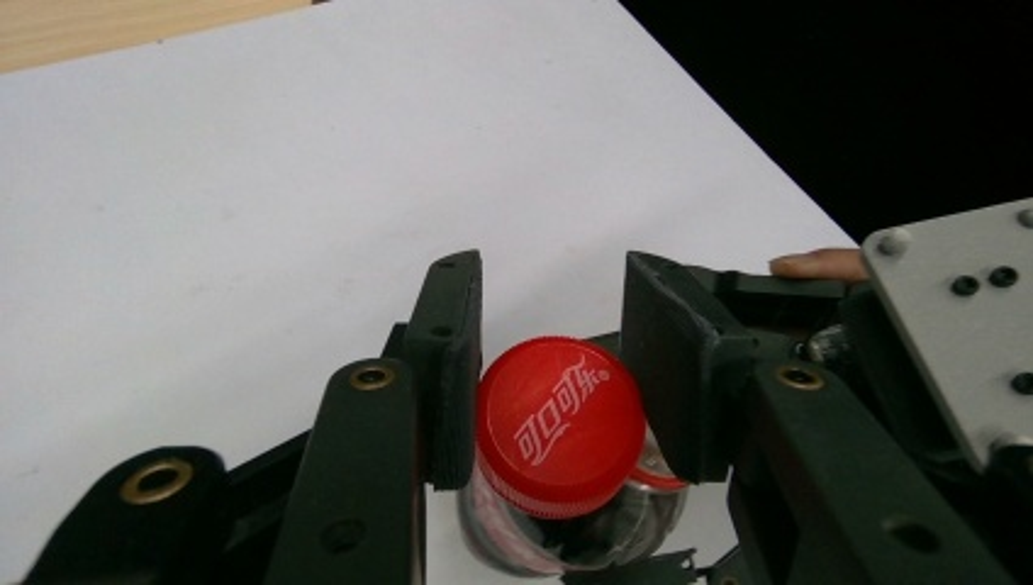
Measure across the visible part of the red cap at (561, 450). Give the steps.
Actual size ≈ 3.1 cm
Endpoints: (561, 337), (561, 520)
Size in pixels = 520 - 337 = 183 px
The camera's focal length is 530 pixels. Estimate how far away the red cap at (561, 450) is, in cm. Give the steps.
Distance = focal length · actual size / size in pixels = 530 · 3.1 / 183 = 9.0 cm
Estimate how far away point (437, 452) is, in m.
0.082
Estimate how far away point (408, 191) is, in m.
0.353
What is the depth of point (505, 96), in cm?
41.7
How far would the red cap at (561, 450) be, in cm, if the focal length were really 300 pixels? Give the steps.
Distance = focal length · actual size / size in pixels = 300 · 3.1 / 183 = 5.1 cm
